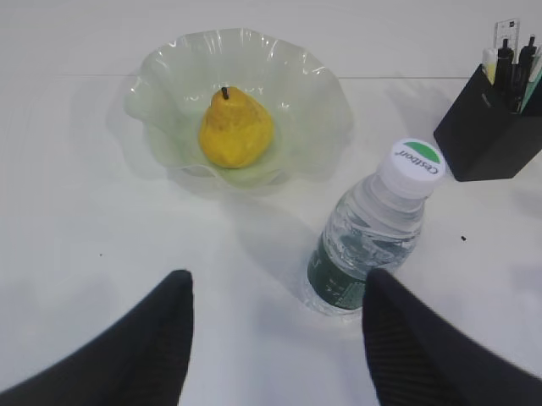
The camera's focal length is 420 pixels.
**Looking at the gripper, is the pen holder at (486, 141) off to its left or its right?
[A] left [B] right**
[B]

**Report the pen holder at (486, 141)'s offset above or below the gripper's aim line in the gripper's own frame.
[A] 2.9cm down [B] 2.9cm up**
[A]

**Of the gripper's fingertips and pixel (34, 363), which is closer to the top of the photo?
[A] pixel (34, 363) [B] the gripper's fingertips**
[B]

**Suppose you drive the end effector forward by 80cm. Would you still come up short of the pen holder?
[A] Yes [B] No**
[B]

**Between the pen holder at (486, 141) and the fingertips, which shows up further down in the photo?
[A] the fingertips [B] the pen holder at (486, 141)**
[A]

